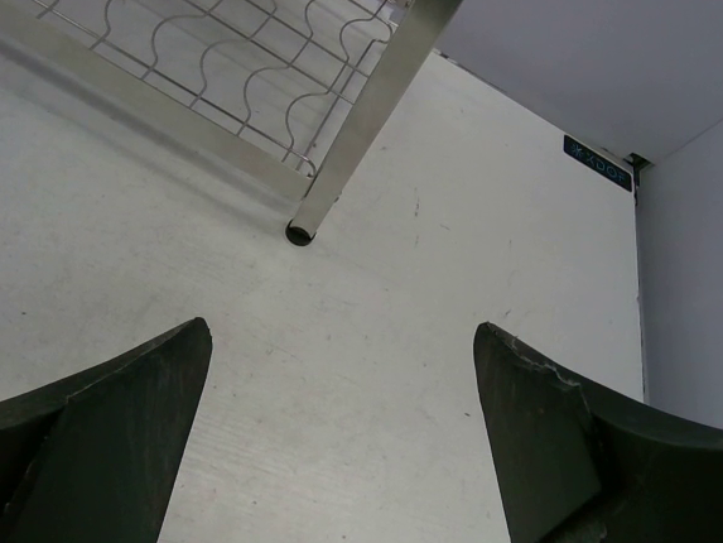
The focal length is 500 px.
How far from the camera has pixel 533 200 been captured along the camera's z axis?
54.1 cm

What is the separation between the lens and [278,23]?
486 millimetres

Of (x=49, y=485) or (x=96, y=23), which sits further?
(x=96, y=23)

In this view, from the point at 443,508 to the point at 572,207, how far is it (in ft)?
1.215

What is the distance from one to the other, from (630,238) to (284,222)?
1.389 ft

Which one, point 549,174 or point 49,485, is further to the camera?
point 549,174

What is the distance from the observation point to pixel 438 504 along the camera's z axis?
351 millimetres

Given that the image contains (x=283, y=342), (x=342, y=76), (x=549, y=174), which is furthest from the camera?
(x=549, y=174)

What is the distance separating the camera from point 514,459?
0.366ft

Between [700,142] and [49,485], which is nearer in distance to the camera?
[49,485]

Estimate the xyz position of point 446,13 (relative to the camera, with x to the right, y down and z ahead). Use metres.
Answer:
(0.040, -0.122, 0.233)

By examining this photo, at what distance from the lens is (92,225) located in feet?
1.110

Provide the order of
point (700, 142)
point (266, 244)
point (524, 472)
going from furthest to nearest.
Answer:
point (700, 142)
point (266, 244)
point (524, 472)

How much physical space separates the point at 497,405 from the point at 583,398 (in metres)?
0.040

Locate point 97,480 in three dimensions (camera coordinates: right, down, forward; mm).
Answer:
(-47, 37, 86)

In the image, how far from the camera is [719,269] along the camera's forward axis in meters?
0.513

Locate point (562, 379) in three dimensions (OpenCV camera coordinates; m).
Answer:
(0.040, 0.021, 0.097)

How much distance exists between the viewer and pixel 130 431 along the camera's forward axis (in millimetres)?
98

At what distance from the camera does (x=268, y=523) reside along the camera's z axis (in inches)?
11.90

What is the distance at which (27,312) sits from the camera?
0.300 m

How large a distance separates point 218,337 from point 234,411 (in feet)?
0.168

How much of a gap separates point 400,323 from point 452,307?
2.23 inches

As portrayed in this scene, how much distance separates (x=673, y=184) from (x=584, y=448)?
66.9cm
